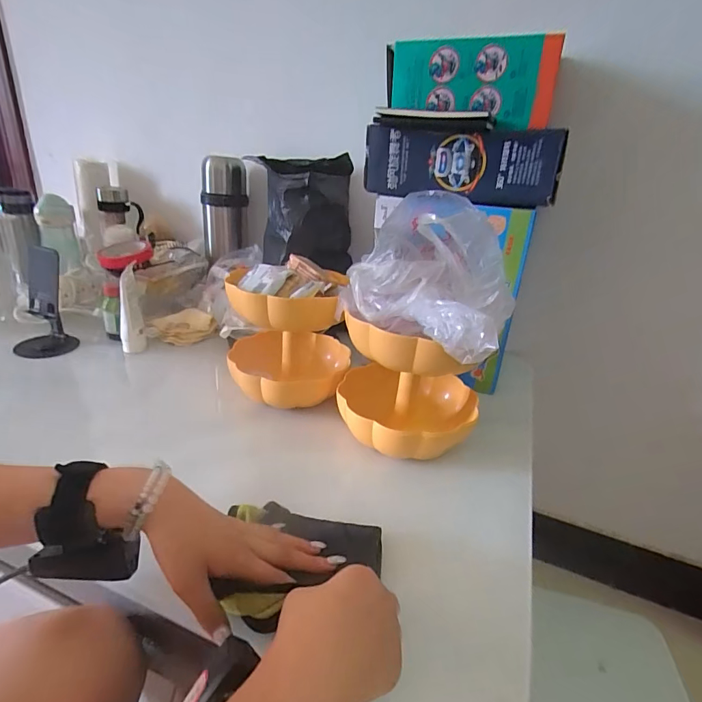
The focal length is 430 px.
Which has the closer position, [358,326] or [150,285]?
[358,326]

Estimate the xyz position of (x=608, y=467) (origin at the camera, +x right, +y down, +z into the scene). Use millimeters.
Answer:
(533, 241, 886)

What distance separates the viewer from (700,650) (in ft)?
2.578

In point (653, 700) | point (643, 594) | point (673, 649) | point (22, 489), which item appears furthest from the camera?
point (643, 594)

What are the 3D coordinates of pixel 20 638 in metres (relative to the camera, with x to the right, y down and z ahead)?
(-0.239, 0.207, 0.309)

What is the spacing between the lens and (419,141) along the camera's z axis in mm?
585

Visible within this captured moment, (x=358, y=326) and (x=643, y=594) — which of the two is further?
(x=643, y=594)

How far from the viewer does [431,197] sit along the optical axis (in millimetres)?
477

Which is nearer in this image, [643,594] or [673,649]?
[673,649]

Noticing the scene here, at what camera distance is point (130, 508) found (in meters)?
0.302

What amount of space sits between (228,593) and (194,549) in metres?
0.049

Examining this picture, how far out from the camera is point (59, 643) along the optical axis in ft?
1.021

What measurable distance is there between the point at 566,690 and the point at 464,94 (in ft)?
3.211

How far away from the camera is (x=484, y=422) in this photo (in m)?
0.638

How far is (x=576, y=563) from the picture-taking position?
3.097ft

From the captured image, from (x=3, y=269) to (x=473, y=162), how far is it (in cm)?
90.9

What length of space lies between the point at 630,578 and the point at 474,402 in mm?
678

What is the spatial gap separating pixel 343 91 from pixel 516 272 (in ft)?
2.035

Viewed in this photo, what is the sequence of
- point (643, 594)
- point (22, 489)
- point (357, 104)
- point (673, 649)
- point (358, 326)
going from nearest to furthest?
point (22, 489) → point (358, 326) → point (673, 649) → point (643, 594) → point (357, 104)

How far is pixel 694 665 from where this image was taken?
764mm

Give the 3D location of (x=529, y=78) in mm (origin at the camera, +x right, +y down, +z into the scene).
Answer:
(239, -364, 572)

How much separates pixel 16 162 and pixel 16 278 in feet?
1.924

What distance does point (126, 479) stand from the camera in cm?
31.7
